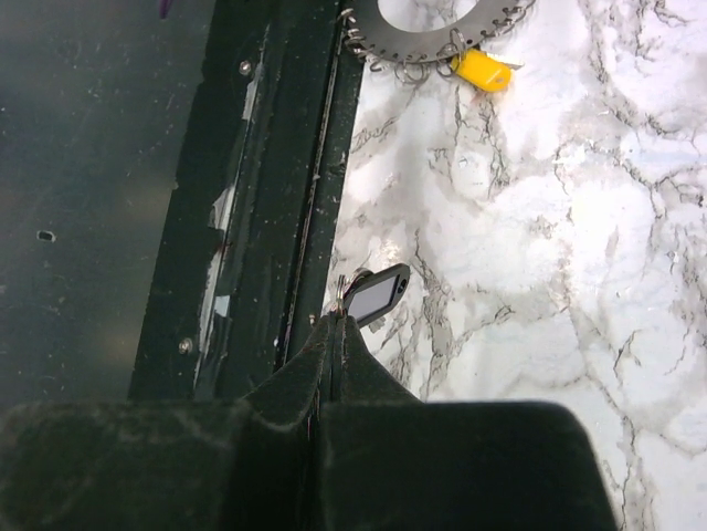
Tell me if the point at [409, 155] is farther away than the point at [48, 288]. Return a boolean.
false
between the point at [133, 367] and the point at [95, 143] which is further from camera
the point at [95, 143]
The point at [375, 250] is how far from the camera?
30.8 centimeters
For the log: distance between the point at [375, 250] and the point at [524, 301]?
10.5 centimeters
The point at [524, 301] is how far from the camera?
27.2 centimeters
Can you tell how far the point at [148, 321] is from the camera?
35.0 centimeters
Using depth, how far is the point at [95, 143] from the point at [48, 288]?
14.3 centimeters
